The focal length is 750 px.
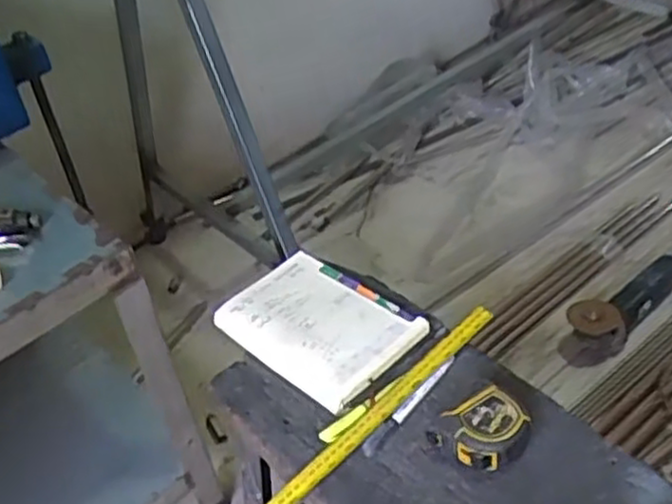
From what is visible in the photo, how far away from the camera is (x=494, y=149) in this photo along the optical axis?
166.0 cm

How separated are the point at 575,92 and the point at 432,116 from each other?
12.74 inches

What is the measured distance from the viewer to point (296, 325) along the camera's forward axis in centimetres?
84.1

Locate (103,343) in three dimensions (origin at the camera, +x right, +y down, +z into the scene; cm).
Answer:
(-38.1, 15.0, 122.3)

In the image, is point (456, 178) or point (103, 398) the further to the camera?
point (456, 178)

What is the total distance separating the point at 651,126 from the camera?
159.9 cm

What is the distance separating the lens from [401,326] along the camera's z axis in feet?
2.71

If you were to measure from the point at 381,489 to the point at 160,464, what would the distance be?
473mm

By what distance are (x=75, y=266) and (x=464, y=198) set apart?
38.34 inches

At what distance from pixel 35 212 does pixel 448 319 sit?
2.412ft

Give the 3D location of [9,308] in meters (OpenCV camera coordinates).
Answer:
(-0.321, 0.055, 0.734)

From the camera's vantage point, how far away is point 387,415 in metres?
0.77

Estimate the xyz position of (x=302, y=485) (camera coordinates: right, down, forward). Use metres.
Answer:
(-0.033, 0.226, 0.719)

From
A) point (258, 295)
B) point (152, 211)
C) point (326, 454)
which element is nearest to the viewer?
point (326, 454)

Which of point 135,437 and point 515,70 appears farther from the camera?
point 515,70

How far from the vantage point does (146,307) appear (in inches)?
33.10

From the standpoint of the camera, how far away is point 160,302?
144.7 centimetres

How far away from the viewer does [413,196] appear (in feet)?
5.31

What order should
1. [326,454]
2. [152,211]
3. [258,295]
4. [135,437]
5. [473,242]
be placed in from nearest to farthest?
[326,454], [258,295], [135,437], [473,242], [152,211]

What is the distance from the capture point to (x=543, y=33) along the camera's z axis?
166.8 centimetres

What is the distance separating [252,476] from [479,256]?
721mm

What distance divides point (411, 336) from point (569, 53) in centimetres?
122.7

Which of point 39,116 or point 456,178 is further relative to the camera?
point 456,178
